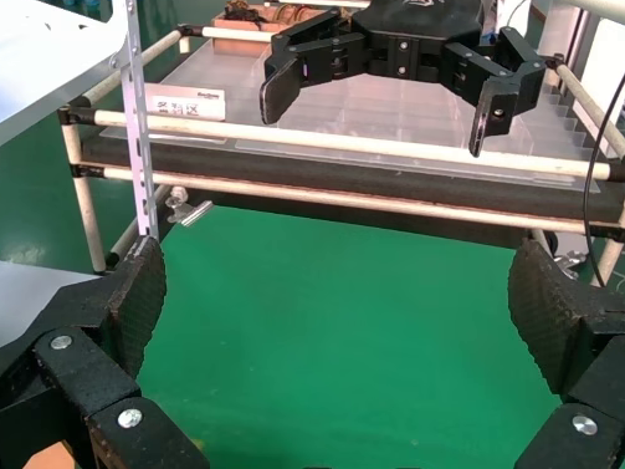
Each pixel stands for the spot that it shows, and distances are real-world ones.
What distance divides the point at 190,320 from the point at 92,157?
594 mm

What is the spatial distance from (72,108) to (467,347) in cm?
86.6

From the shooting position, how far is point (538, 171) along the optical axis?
0.946 metres

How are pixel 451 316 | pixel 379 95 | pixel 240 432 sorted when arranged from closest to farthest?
pixel 240 432
pixel 451 316
pixel 379 95

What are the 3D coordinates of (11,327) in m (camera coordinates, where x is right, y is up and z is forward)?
(-0.445, -0.138, 0.797)

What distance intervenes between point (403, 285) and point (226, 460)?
0.334 m

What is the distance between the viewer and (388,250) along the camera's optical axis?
791mm

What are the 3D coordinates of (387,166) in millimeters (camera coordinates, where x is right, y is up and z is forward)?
(145, 133, 1049)

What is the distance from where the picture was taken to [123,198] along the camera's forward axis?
228.6 centimetres

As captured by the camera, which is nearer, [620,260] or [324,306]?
[324,306]

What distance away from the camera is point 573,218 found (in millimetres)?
983

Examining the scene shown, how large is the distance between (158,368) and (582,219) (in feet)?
2.574

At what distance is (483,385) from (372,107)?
79.1 cm

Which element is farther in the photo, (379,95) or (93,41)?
(379,95)

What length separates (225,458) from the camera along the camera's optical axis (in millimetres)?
509

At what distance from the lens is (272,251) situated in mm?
770

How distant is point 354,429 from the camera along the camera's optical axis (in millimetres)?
543

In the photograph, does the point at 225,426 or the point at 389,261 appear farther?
the point at 389,261

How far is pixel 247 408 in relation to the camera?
557 mm

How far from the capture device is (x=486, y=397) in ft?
1.923

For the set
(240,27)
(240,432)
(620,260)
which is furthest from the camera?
(620,260)

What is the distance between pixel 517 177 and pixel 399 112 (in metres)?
0.323

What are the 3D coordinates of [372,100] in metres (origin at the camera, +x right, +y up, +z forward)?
(0.142, 0.319, 1.282)
